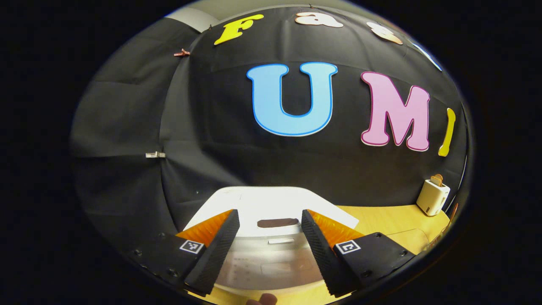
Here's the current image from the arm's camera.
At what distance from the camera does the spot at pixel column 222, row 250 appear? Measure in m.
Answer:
0.080 meters.
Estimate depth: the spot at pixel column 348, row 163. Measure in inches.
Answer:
16.9 inches.
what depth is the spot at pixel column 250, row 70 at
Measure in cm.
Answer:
43.0 centimeters.
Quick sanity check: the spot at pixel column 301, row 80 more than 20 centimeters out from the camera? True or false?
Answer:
True.
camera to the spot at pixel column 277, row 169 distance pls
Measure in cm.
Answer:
53.0 centimeters.
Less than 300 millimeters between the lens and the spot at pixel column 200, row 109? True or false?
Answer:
False.
